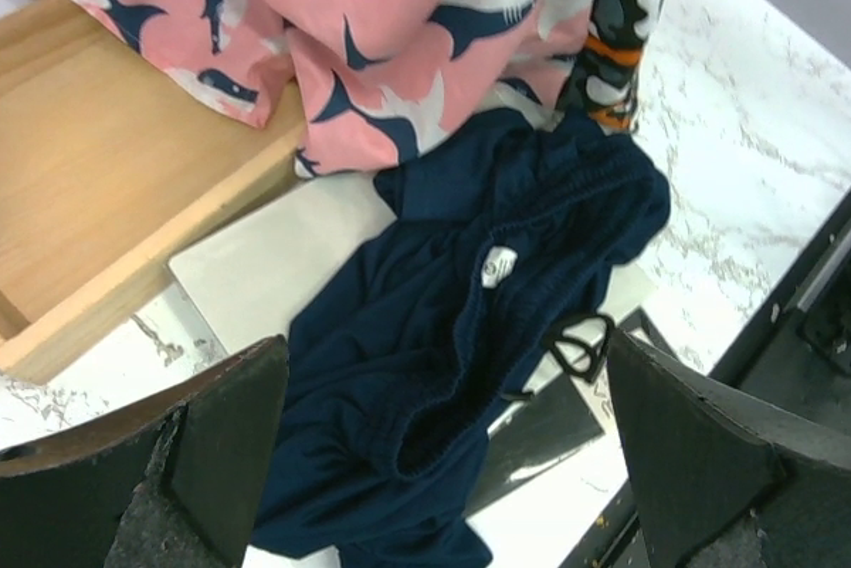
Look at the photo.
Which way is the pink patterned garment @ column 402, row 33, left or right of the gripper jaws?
Left, judging by the image.
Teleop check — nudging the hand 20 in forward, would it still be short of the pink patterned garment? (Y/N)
N
